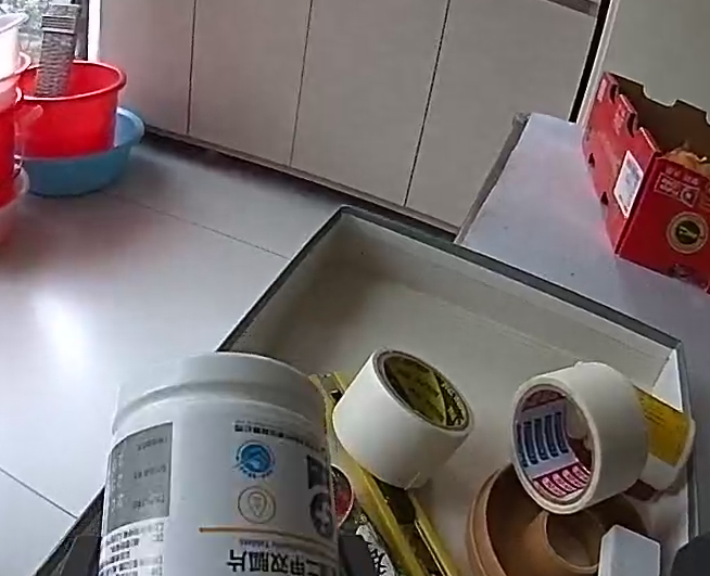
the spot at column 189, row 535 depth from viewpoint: 3.4 inches
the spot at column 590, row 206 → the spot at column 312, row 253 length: 13.0 inches
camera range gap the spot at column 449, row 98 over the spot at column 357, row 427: 43.1 inches
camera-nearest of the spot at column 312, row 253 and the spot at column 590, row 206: the spot at column 312, row 253
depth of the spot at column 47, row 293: 44.9 inches
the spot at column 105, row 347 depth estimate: 41.6 inches
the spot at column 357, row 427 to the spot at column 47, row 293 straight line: 42.0 inches
